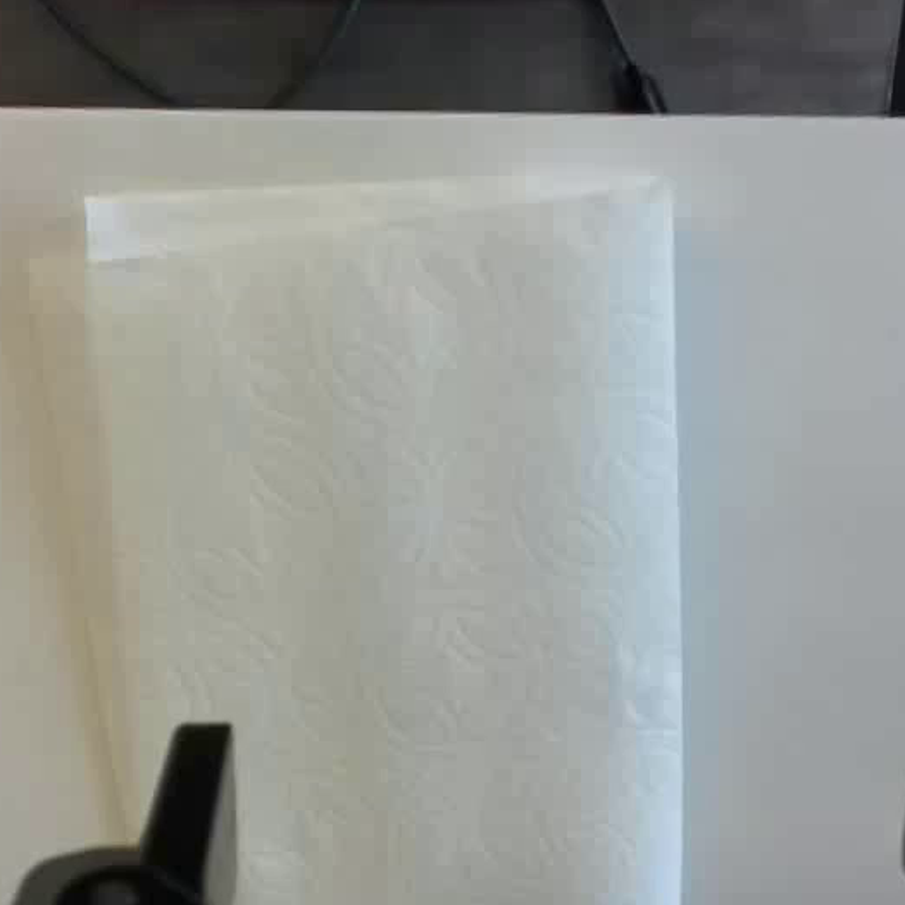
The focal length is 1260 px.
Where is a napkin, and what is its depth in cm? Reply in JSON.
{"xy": [359, 364], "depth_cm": 35.6}
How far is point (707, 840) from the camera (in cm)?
41.7
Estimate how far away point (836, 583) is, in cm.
38.9
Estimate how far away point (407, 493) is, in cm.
36.8
